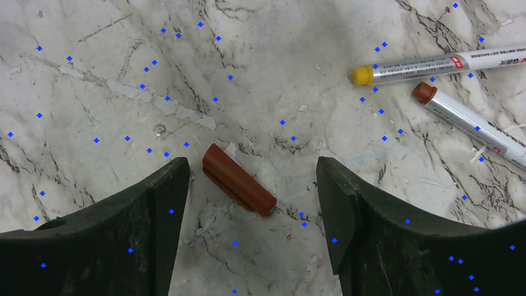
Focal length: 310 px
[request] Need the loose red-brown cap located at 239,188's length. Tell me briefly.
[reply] I'd say 4.3 cm.
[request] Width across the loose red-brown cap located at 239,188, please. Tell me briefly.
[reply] About 1.5 cm across.
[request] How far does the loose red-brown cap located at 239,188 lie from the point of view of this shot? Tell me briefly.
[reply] Looks like 15.1 cm.
